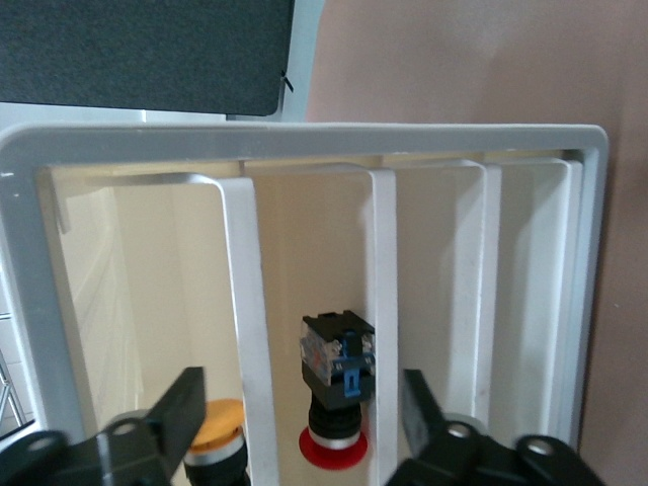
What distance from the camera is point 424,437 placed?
117mm

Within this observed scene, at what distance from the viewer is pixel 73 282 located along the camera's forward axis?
0.135 m

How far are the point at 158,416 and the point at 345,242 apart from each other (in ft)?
0.404

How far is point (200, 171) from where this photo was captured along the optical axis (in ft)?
0.474

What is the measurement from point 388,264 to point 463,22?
259 millimetres

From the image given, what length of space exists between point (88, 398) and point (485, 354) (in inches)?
7.65

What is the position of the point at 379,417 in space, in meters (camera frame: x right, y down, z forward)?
(0.027, 0.087, 0.200)

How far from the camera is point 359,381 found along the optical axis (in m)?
0.199

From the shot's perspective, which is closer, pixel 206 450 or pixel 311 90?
pixel 206 450

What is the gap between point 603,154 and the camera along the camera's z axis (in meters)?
0.227

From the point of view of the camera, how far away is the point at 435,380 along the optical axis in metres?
0.260

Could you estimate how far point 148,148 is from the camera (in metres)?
0.122

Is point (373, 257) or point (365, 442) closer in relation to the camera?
point (373, 257)

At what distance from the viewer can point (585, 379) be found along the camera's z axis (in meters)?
0.262

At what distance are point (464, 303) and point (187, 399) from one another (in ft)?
0.528

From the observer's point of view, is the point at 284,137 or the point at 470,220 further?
the point at 470,220

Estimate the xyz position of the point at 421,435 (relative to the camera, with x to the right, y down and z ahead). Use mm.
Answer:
(29, 59, 121)

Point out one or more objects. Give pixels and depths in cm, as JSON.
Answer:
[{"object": "button", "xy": [219, 430], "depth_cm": 17.0}, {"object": "red-capped switch", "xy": [336, 400], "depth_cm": 19.8}]
